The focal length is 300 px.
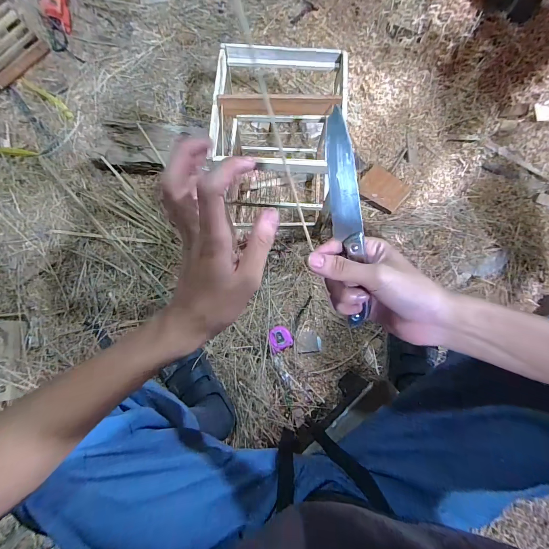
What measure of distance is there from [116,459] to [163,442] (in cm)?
5.9

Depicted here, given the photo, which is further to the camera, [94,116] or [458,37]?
[94,116]

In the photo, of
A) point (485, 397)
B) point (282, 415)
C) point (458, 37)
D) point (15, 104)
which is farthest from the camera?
point (15, 104)

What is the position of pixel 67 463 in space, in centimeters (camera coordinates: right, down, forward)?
(-18.4, 16.8, 26.8)

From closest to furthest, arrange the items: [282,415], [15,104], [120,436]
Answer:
[120,436]
[282,415]
[15,104]

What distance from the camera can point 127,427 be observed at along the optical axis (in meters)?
0.323

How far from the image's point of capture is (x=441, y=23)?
0.779m

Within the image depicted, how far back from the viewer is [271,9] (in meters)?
0.921

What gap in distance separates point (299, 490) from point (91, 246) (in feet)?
2.445

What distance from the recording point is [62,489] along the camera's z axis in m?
0.265

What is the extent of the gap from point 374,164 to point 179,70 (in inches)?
24.88

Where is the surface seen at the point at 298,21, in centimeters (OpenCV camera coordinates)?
(7.0, -74.9, 89.5)

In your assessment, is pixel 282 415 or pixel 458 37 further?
pixel 458 37

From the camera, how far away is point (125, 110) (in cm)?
89.0

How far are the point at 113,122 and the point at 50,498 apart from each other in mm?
892

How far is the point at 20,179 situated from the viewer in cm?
84.6

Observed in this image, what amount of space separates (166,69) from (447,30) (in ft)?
2.553

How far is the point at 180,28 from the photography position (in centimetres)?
91.3

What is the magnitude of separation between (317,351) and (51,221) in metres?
0.794

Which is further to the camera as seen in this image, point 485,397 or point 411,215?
point 411,215

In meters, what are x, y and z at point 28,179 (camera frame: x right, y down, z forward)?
(-0.687, -0.266, 0.845)

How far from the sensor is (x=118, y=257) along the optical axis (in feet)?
2.622

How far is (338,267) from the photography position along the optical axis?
10.31 inches
